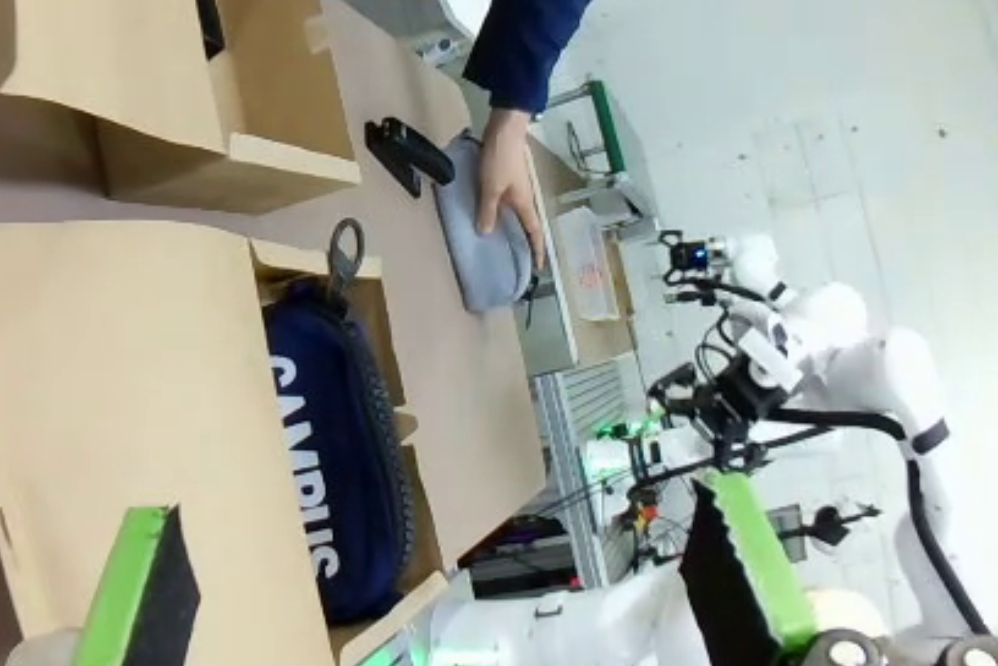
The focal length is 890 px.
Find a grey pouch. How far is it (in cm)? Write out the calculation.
Location: (490, 260)
Endpoints: (457, 135), (505, 304)
Size in the image = sqrt((505 - 457)**2 + (304 - 135)**2) = 176 px
Physical size ~ 23.0 cm
Depth = focal length * physical size / size in the image = 890 * 23.0 / 176 = 116.3 cm
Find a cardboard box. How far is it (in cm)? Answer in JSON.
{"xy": [111, 363], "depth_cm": 35.3}
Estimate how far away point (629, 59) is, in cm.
353.4
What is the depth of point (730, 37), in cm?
339.0
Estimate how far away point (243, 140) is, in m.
0.486
